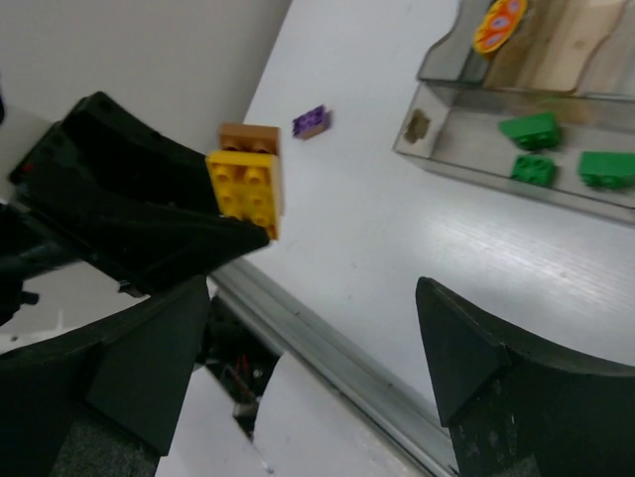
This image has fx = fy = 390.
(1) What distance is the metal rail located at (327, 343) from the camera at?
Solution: About 50.6 cm from the camera.
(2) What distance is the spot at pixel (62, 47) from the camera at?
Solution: About 59.3 cm from the camera.
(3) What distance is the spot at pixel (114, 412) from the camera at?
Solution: About 8.5 cm from the camera.
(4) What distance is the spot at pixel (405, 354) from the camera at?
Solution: About 42.7 cm from the camera.
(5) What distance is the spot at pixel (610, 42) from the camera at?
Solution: About 30.9 cm from the camera.
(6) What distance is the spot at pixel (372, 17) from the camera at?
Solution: About 57.6 cm from the camera.
